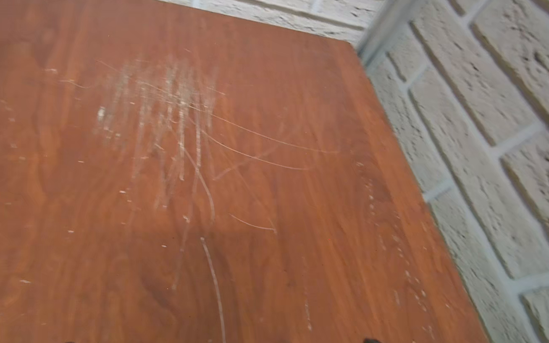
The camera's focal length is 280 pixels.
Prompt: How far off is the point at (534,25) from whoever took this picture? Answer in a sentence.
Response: The distance from the camera to the point at (534,25) is 33.8 centimetres.

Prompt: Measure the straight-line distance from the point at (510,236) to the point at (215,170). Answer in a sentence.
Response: The point at (510,236) and the point at (215,170) are 29.8 centimetres apart.

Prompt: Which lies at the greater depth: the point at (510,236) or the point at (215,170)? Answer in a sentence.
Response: Depth comparison of the point at (510,236) and the point at (215,170): the farther is the point at (510,236).

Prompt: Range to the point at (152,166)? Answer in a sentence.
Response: From the lens, the point at (152,166) is about 23.8 centimetres away.

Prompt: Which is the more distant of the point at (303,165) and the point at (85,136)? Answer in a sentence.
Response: Comparing how far the point at (303,165) and the point at (85,136) are from the camera, the farther is the point at (303,165).

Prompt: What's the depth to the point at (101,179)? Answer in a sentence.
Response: The camera sees the point at (101,179) at a depth of 21.2 centimetres.

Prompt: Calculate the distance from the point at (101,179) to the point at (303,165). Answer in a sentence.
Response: Taking depth into account, the point at (101,179) and the point at (303,165) are 19.7 centimetres apart.

